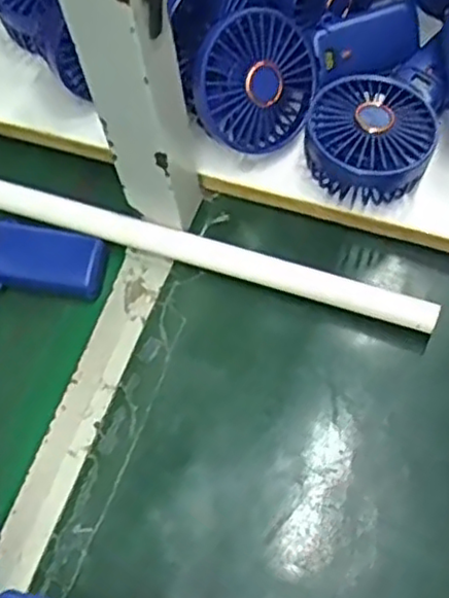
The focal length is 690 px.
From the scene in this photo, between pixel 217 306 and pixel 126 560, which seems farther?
pixel 217 306

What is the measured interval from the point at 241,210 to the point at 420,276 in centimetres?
13.9

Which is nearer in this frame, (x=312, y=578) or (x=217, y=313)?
(x=312, y=578)

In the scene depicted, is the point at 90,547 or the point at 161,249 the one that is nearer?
the point at 90,547

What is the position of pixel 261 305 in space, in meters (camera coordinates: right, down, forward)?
(0.026, 0.006, 0.489)

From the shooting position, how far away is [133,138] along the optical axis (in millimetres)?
421

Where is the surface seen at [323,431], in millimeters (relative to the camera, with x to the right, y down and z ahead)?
(66, 88, 444)

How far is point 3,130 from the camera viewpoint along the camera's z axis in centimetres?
55.2

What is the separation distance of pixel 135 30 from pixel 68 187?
0.227 metres

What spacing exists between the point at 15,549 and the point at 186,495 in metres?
0.111

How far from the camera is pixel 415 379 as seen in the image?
1.518ft

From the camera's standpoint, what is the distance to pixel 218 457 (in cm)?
44.0

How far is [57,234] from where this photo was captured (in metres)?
0.510

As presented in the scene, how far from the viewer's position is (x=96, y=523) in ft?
1.384

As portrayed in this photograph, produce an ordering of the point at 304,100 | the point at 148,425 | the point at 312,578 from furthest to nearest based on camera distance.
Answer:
1. the point at 304,100
2. the point at 148,425
3. the point at 312,578

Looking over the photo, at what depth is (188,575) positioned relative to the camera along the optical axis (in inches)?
16.16

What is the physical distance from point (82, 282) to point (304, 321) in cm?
15.6

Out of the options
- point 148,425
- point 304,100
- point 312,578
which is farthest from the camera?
point 304,100

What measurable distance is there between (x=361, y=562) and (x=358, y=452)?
7.1 centimetres

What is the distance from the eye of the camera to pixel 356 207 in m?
0.488

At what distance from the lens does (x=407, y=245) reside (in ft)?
1.655

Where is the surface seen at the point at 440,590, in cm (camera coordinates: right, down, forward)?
(13.2, 17.8, 39.6)
